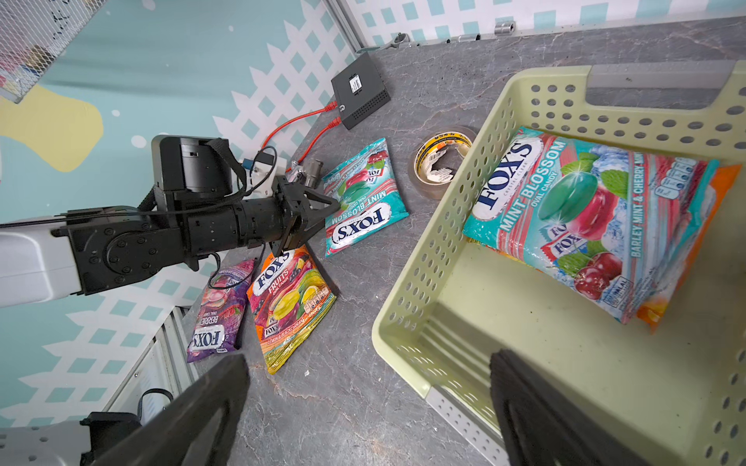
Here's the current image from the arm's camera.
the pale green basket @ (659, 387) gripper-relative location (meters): 0.211 to the right, 0.095 down, 0.060 forward
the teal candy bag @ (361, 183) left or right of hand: left
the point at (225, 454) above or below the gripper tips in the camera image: below
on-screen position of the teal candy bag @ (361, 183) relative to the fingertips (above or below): above
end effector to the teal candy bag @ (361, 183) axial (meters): 0.333
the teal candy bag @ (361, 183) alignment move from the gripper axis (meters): 0.012 to the left, 0.039 down
